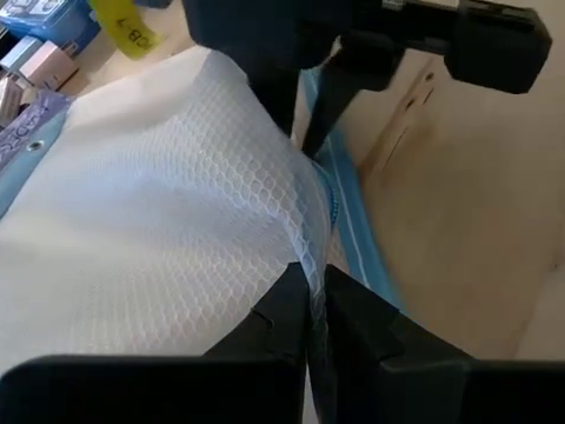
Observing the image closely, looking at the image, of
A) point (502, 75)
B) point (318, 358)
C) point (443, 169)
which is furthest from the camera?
point (443, 169)

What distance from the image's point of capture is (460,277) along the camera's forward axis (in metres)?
0.172

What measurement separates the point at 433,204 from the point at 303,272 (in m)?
0.120

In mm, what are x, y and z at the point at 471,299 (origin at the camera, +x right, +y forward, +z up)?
(82, 166, -38)

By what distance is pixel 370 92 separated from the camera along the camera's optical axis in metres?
0.242

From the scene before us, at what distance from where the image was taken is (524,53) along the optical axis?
0.501 ft

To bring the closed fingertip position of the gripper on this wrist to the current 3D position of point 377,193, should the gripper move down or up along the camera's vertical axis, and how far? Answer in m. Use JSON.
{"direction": "up", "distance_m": 0.030}

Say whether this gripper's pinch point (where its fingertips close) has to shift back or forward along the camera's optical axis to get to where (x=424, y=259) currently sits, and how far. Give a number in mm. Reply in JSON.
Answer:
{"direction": "forward", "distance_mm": 72}

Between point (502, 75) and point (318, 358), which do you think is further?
point (502, 75)

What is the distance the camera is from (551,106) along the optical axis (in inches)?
7.65

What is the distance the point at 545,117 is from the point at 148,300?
0.742 feet

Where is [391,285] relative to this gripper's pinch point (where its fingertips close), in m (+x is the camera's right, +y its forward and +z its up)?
(0.042, 0.070, -0.015)

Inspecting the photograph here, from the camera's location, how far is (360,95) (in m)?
0.243

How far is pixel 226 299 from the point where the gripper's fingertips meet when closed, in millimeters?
88

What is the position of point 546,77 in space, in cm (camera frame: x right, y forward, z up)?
(14.0, 20.2, 7.1)

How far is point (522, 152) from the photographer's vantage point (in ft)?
0.619

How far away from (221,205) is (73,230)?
120 millimetres

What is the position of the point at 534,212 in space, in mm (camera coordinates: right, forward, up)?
(115, 174, 0)

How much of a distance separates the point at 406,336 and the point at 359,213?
138 mm

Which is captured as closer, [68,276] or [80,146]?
[68,276]

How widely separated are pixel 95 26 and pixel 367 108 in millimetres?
352

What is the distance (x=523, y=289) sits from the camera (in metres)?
0.161

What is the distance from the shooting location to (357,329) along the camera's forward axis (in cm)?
6.8

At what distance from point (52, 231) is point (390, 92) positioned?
0.246m

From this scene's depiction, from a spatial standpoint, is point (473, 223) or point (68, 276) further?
point (68, 276)

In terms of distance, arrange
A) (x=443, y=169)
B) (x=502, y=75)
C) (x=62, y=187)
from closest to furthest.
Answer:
(x=502, y=75) → (x=443, y=169) → (x=62, y=187)

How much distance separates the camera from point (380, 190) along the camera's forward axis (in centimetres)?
20.7
